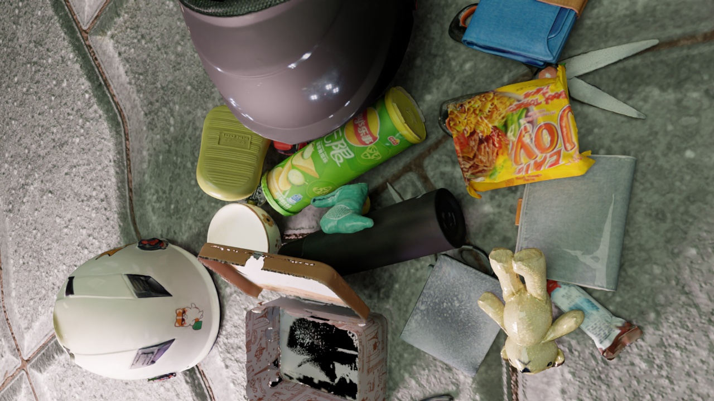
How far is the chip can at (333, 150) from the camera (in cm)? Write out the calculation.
Edge pixels: (265, 197), (419, 107)
Physical size across the view ≈ 22.1 cm
Size in the image = sqrt((419 - 265)^2 + (197 - 107)^2) = 178 px
Focal length ≈ 510 px
Distance = focal length * physical size / size in the image = 510 * 22.1 / 178 = 63.3 cm
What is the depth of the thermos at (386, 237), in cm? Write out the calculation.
Edge pixels: (278, 254), (459, 203)
Physical size across the view ≈ 22.3 cm
Size in the image = sqrt((459 - 278)^2 + (254 - 203)^2) = 188 px
Distance = focal length * physical size / size in the image = 510 * 22.3 / 188 = 60.5 cm
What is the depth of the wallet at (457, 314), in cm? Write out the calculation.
Edge pixels: (480, 271), (438, 359)
Physical size across the view ≈ 11.0 cm
Size in the image = sqrt((480 - 438)^2 + (359 - 271)^2) = 98 px
Distance = focal length * physical size / size in the image = 510 * 11.0 / 98 = 57.2 cm
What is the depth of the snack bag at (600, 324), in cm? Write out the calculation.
Edge pixels: (547, 280), (635, 341)
Physical size across the view ≈ 10.8 cm
Size in the image = sqrt((635 - 547)^2 + (341 - 280)^2) = 107 px
Distance = focal length * physical size / size in the image = 510 * 10.8 / 107 = 51.5 cm
